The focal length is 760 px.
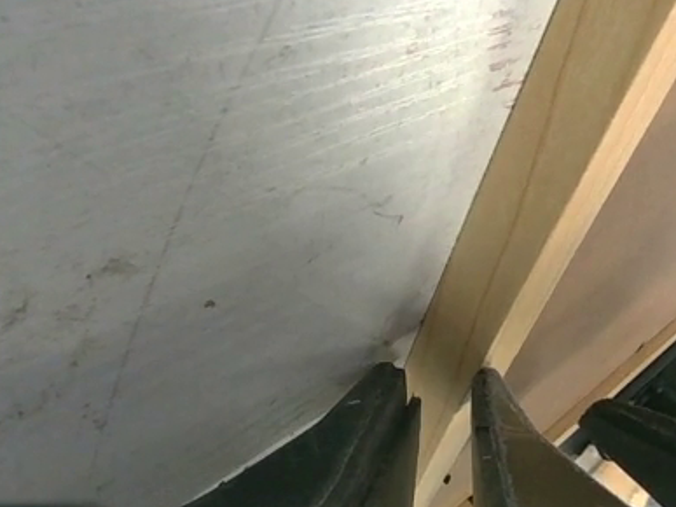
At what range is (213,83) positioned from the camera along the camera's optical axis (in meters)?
0.072

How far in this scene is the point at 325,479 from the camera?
0.088 m

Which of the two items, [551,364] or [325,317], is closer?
[325,317]

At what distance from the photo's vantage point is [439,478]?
18.3 cm

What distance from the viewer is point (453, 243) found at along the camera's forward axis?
0.436ft

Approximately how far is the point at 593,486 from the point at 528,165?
0.171ft

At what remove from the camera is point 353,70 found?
0.084 m

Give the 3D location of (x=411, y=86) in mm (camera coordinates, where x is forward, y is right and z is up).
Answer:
(93, 9, 20)

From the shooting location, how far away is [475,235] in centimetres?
12.8

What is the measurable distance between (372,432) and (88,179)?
0.174 ft

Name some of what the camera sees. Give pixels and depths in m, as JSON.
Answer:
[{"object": "wood strip", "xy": [601, 128], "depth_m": 0.103}]

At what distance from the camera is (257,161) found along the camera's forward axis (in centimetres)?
8.3

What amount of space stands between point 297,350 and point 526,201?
1.69 inches

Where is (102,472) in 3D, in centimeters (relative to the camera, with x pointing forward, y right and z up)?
(10.5, -3.1, -2.9)

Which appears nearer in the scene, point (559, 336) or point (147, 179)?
point (147, 179)

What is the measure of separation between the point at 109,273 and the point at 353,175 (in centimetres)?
3.2

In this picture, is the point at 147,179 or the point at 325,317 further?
the point at 325,317

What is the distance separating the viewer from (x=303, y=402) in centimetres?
13.5
